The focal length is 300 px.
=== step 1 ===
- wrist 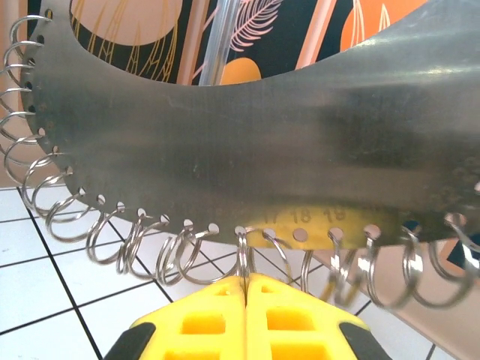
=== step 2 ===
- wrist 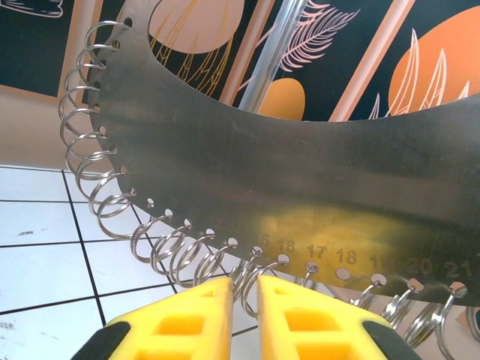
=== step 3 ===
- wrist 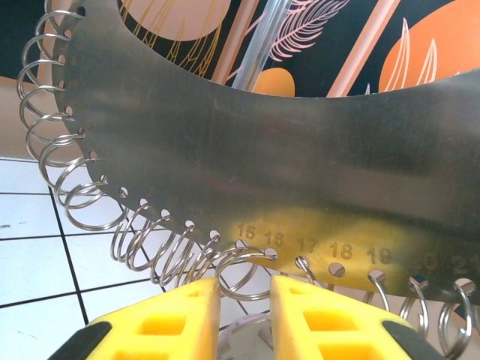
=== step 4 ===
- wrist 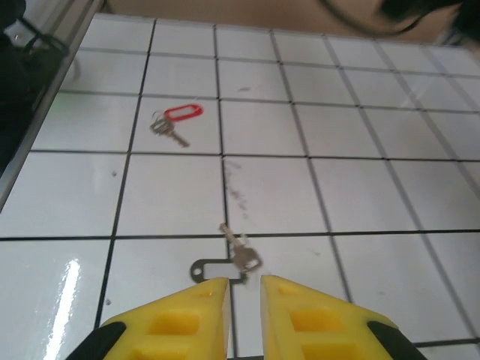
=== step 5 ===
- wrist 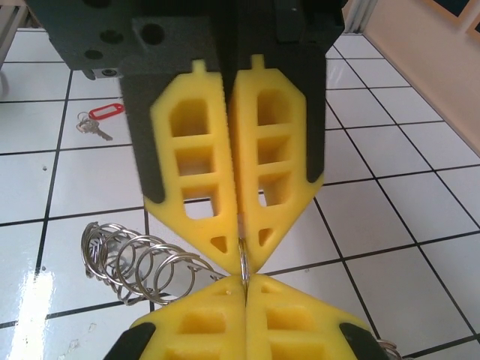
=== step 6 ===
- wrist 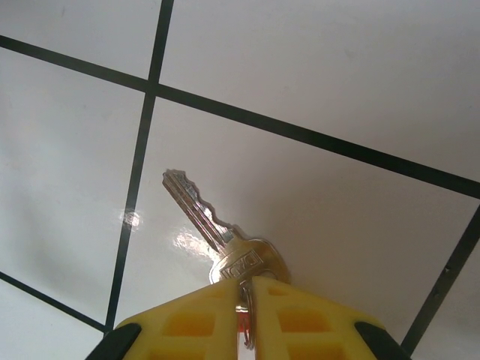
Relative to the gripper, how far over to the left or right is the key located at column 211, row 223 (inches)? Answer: The left/right displacement of the key located at column 211, row 223 relative to the tool tip is 0.4 inches to the left.
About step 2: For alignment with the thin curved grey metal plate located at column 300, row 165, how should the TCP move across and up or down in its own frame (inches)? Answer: To face the thin curved grey metal plate located at column 300, row 165 head-on, the hand should translate 0.7 inches to the right and 1.4 inches up.
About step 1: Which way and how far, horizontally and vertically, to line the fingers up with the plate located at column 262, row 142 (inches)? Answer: To center the plate located at column 262, row 142 on the tool axis, the gripper moves 0.2 inches to the right and 1.7 inches up.
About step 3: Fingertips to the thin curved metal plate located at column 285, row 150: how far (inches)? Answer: Measured from the fingertips, the thin curved metal plate located at column 285, row 150 is 1.8 inches away.
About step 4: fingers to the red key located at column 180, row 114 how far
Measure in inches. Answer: From the fingertips, the distance to the red key located at column 180, row 114 comes to 12.0 inches.
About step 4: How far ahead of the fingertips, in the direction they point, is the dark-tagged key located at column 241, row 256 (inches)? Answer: The forward distance from the fingertips along the gripper's axis to the dark-tagged key located at column 241, row 256 is 5.3 inches.
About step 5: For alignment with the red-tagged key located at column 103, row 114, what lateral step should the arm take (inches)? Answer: The left/right gap between the gripper fingers and the red-tagged key located at column 103, row 114 measures 7.6 inches to the left.
